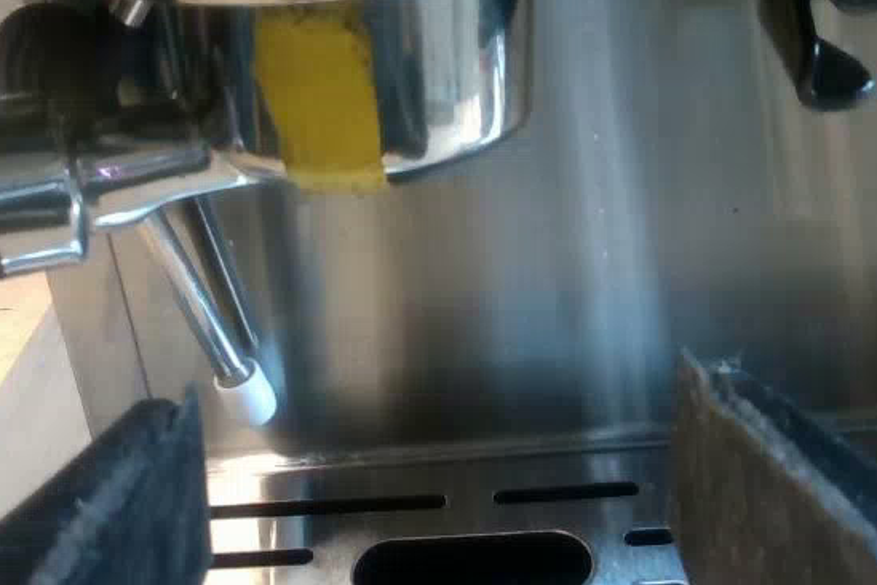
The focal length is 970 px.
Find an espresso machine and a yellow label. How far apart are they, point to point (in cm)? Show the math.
Espresso machine: pixel (393, 152), depth ≈ 14.5 cm
Yellow label: pixel (312, 59), depth ≈ 13.6 cm
Difference in the image plane ≈ 1.6 cm
Depth difference = 14.5 − 13.6 = 0.9 cm
Straight-line distance = √(difference in the image plane² + depth difference²) = √(1.6² + 0.9²) = 1.8 cm
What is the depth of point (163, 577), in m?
0.10
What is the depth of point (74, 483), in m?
0.09
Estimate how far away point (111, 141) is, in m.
0.15
